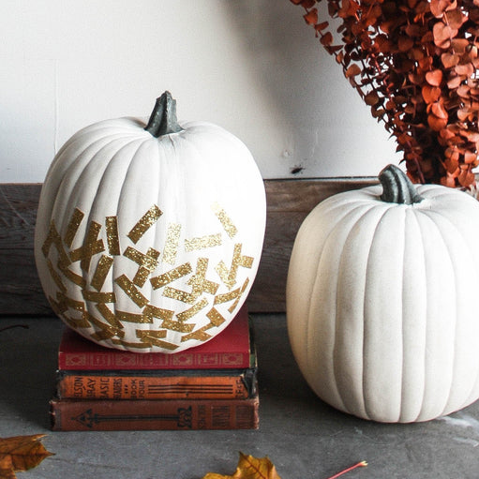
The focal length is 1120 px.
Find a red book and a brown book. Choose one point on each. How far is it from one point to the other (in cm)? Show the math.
Red book: at (189, 358), depth ≈ 107.5 cm
Brown book: at (154, 414), depth ≈ 107.8 cm
Difference across the image ≈ 6.4 cm
Depth difference = 107.8 - 107.5 = 0.3 cm
Distance = √(difference across the image² + depth difference²) = √(6.4² + 0.3²) = 6.4 cm
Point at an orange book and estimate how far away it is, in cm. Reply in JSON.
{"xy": [157, 385], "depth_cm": 107.3}
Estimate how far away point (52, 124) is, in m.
1.291
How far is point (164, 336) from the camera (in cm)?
104.8
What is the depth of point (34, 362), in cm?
120.9
